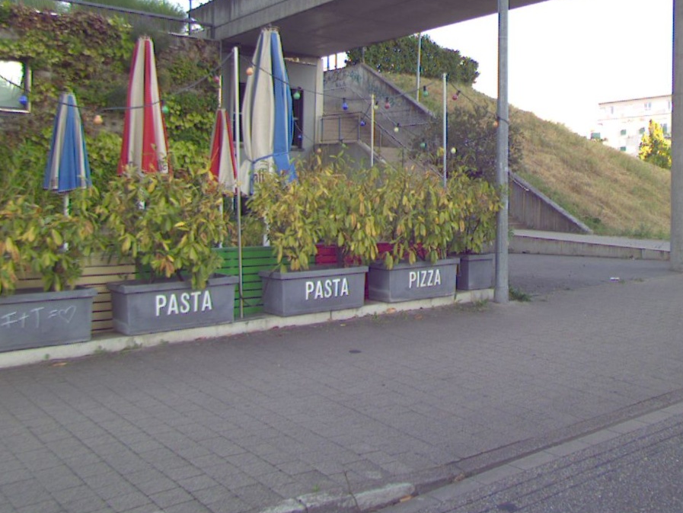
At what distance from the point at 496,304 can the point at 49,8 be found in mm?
18938

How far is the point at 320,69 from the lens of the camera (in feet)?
96.3

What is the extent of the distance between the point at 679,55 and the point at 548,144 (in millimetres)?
14950

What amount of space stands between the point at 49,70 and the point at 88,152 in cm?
213

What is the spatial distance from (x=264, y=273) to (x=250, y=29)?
47.2ft

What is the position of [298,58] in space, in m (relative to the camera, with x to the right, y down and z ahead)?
(-1.32, -5.96, 23.53)

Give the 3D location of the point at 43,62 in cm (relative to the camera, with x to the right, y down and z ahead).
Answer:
(-721, -460, 1912)

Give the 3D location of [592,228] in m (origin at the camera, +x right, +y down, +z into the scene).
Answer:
(6.57, -0.69, 19.23)

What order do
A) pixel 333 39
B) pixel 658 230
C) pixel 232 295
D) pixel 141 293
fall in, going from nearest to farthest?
pixel 141 293
pixel 232 295
pixel 658 230
pixel 333 39

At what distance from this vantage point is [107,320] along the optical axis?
704 centimetres

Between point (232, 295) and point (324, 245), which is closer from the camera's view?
point (232, 295)

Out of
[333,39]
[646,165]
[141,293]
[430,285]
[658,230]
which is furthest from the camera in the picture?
[646,165]

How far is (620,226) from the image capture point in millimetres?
19133

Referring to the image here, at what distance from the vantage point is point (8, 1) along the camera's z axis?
1873 cm

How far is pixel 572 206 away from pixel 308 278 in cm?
1464

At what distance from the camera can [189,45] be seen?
69.9 feet

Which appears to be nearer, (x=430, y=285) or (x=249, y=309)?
(x=249, y=309)

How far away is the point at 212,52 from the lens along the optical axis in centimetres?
2170

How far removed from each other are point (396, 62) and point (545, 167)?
25.7ft

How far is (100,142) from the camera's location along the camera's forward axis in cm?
1977

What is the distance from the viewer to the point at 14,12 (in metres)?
18.7

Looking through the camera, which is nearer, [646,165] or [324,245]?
[324,245]

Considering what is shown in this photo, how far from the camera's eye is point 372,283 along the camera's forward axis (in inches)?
333
